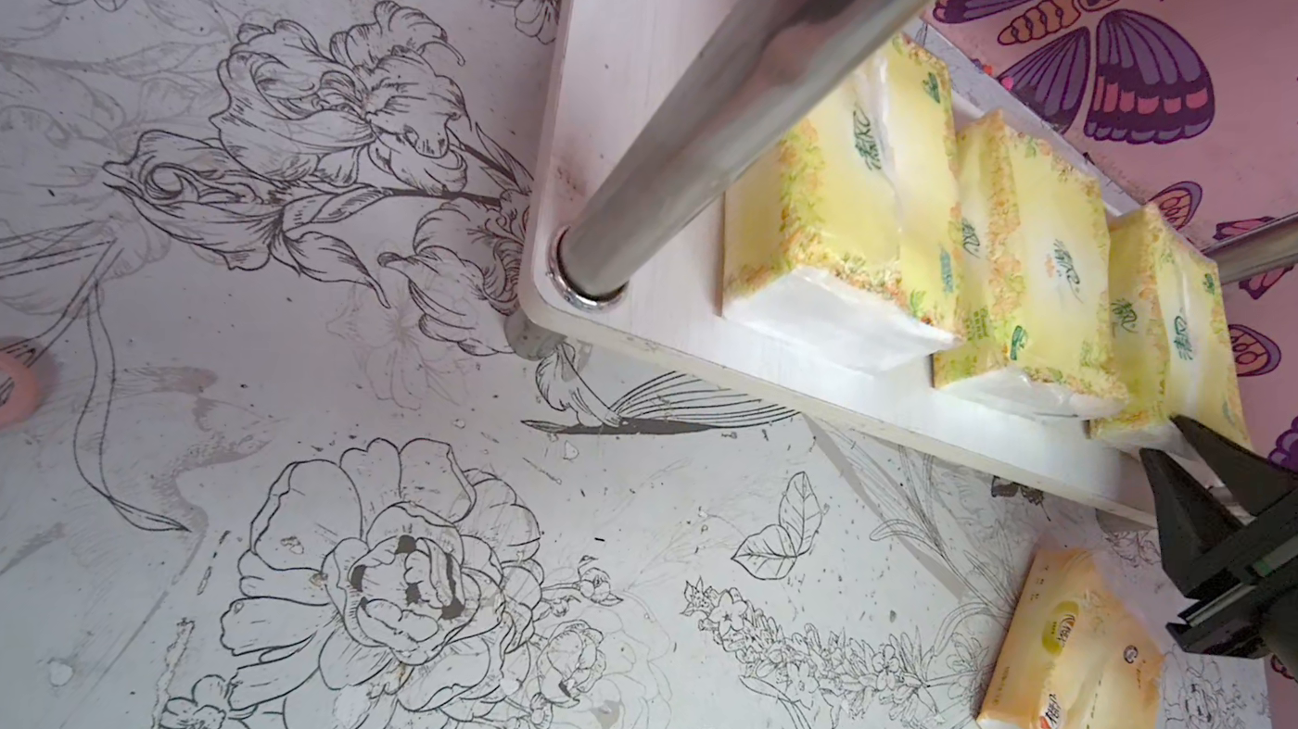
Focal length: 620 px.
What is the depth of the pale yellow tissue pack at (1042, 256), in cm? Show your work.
Physical size ≈ 13.1 cm
Opposite edges: (1026, 412), (1054, 150)
Apparent size = sqrt((1054 - 1026)^2 + (412 - 150)^2) = 263 px
Distance = focal length * physical size / apparent size = 620 * 13.1 / 263 = 30.9 cm
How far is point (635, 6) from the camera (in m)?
0.246
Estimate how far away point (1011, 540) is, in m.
0.409
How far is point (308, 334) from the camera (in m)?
0.227
